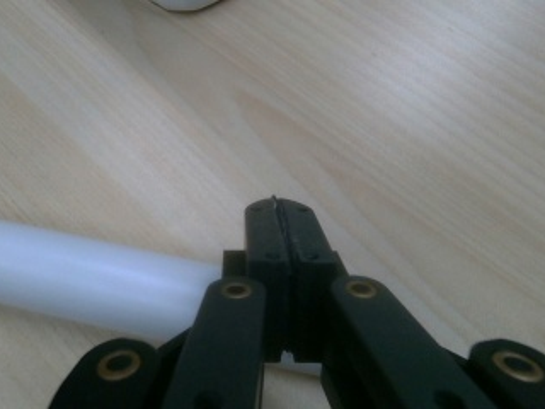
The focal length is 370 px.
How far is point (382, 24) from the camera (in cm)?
18.9
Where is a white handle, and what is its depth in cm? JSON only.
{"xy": [41, 273], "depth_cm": 11.3}
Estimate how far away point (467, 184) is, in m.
0.154
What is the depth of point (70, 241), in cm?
11.8
